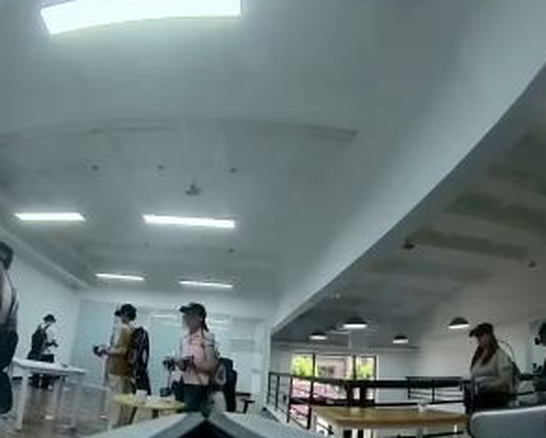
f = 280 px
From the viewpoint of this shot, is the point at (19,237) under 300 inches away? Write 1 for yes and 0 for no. 1
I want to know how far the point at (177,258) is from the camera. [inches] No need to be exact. The point at (177,258) sits about 234 inches away.
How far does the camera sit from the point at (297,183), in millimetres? 4038 millimetres or so.
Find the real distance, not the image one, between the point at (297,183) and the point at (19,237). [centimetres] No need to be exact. They're about 490 centimetres apart.
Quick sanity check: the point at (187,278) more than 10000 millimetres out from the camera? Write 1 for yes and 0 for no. 0
